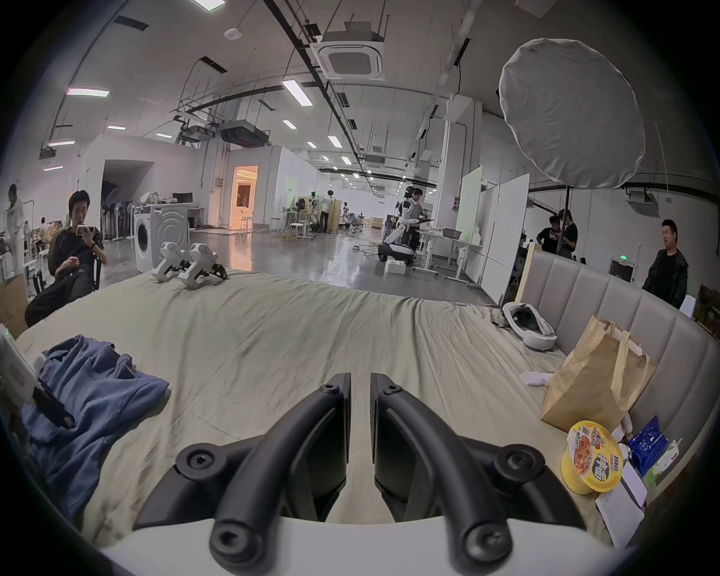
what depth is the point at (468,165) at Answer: Maybe 4.80 meters.
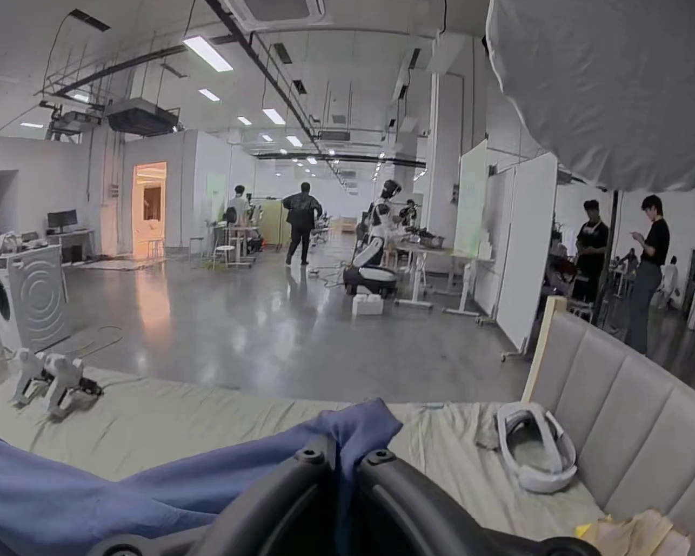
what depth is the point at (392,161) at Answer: Maybe 6.60 meters.
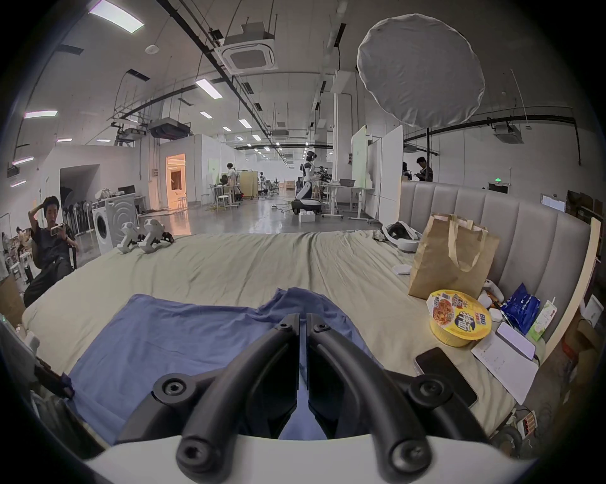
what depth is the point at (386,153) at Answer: Maybe 2.79 meters.
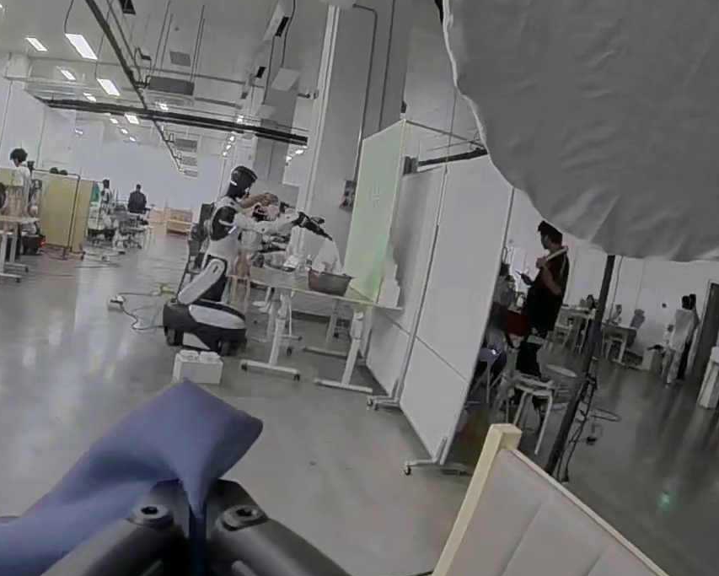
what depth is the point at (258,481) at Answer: Maybe 2.12 meters.
